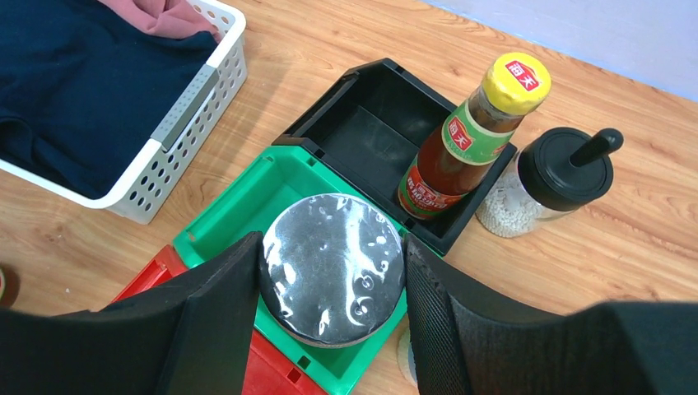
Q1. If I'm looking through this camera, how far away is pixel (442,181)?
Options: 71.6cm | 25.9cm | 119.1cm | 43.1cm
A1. 25.9cm

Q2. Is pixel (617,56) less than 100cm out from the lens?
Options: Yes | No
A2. Yes

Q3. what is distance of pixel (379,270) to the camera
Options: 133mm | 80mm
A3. 133mm

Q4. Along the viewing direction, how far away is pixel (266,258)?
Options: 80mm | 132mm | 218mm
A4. 132mm

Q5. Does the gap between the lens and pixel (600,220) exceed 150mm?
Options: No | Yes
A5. Yes

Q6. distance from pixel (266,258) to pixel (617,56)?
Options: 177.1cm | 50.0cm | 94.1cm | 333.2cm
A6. 50.0cm

